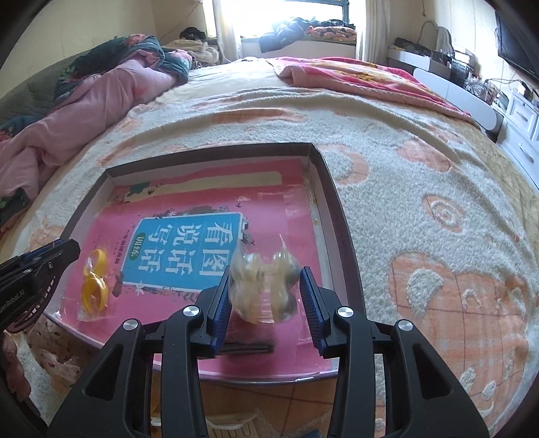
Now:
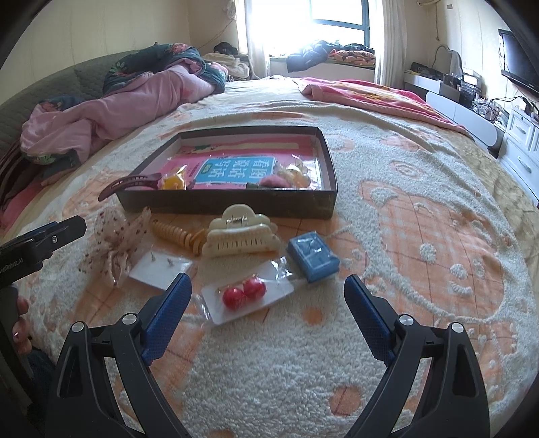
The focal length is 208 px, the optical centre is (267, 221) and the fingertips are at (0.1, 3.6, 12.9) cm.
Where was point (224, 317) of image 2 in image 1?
out of view
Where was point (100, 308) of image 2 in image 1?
out of view
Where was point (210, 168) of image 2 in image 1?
[140, 247]
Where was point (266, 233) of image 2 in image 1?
out of view
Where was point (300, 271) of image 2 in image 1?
out of view
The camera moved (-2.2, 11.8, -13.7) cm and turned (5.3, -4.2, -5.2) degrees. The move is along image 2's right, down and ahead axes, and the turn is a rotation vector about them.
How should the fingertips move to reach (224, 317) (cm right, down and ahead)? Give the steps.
Same point in image 1: out of view, so can't triangulate
Estimated depth ≈ 14.0 cm
Right of the camera ≈ -3.2 cm
Down from the camera ≈ 7.1 cm
From the fingertips = (right, down, depth) - fingertips = (-3.2, 7.1, 14.0) - (0.1, 3.6, 12.9) = (-3.3, 3.5, 1.1) cm
If I closed now, would that point be between the fingertips? no
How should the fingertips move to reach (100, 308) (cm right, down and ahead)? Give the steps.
Same point in image 1: out of view, so can't triangulate
Estimated depth ≈ 14.4 cm
Right of the camera ≈ -17.0 cm
Down from the camera ≈ 8.9 cm
From the fingertips = (right, down, depth) - fingertips = (-17.0, 8.9, 14.4) - (0.1, 3.6, 12.9) = (-17.1, 5.3, 1.5) cm
If I closed now, would that point be between the fingertips? no
